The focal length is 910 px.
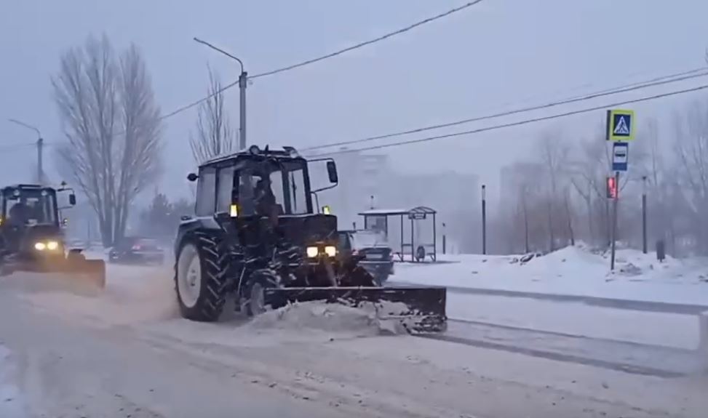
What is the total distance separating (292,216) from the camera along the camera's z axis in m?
13.7

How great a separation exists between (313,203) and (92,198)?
3808cm

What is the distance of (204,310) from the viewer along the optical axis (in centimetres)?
1356

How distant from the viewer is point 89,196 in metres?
50.4

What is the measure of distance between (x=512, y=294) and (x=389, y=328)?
10.4 meters

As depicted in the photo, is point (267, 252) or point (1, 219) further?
point (1, 219)

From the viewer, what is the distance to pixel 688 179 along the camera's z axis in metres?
49.5

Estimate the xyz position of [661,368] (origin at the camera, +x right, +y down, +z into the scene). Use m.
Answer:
(3.25, 1.70, 9.61)

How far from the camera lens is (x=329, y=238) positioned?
44.7ft

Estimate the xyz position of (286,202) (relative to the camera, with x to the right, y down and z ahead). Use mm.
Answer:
(-1068, -103, 14328)

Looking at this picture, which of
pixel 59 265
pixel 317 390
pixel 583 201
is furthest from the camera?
pixel 583 201

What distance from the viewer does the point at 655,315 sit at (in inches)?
651

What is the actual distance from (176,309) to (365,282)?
3794mm

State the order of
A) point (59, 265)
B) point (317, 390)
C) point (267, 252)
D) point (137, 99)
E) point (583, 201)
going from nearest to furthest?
point (317, 390) < point (267, 252) < point (59, 265) < point (137, 99) < point (583, 201)

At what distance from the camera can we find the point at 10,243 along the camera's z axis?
22.6 m

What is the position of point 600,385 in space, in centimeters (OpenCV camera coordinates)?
(228, 164, 840)

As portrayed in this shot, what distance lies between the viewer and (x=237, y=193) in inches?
550

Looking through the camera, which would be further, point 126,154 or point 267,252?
point 126,154

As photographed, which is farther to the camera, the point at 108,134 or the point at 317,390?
the point at 108,134

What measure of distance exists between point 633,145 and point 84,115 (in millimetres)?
30459

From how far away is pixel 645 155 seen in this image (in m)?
52.9

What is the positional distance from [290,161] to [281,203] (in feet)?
2.40

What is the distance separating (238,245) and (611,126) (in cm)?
1072
